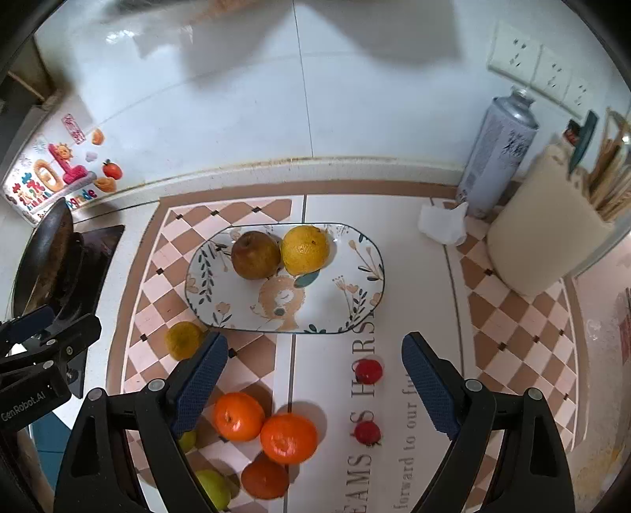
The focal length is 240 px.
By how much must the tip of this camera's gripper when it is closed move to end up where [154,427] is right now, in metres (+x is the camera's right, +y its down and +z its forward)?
(-0.048, 0.010, -0.081)

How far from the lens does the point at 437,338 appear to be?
28.4 cm

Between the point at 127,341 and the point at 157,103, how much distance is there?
39.9 cm

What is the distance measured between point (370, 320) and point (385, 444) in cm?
16.6

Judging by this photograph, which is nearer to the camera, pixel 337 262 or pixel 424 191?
pixel 337 262

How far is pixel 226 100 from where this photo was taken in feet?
0.93

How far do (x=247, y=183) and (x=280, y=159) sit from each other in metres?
0.08

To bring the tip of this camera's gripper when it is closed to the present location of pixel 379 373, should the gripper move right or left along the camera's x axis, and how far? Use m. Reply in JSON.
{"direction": "right", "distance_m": 0.074}

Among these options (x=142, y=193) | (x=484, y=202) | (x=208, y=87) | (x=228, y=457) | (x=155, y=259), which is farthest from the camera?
(x=142, y=193)

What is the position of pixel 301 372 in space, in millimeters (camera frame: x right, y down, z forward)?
(-15, 129, 283)

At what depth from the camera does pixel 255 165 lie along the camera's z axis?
1.318ft

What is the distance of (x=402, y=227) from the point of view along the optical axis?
36.7 cm

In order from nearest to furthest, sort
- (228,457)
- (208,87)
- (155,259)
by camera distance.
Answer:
(228,457)
(208,87)
(155,259)

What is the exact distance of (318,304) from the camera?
0.31 m

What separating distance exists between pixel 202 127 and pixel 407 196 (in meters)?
0.37

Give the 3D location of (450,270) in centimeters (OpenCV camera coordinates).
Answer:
(20.7, 0.3, 32.6)

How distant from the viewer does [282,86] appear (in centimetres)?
27.0

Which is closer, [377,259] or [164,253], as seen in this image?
[377,259]

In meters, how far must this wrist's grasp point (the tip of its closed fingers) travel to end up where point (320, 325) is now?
0.16

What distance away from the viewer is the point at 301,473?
0.22 m

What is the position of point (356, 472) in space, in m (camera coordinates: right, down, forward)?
(0.052, 0.248, 0.215)

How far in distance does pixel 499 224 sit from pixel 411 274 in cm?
17.7

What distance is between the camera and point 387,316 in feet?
1.00

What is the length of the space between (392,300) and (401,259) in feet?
0.22

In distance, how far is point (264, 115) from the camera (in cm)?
31.5

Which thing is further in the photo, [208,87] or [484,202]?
[484,202]

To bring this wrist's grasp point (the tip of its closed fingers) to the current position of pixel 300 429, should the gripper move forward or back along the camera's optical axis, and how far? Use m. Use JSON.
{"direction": "forward", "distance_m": 0.085}
